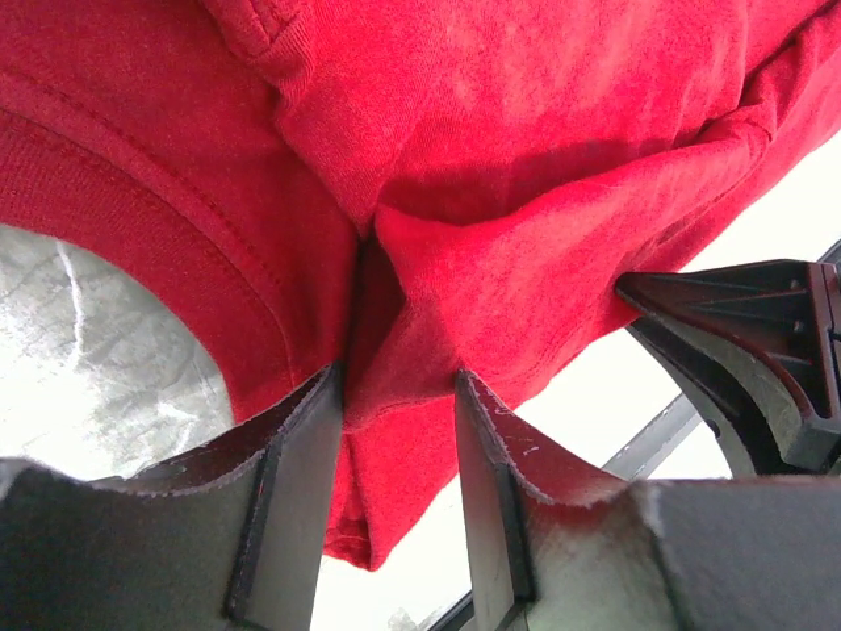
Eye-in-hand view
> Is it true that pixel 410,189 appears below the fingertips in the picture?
no
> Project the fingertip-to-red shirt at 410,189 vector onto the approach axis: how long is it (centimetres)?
3.9 cm
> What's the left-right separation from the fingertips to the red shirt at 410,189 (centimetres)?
right 0.3 cm
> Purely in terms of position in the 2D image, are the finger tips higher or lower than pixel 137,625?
higher
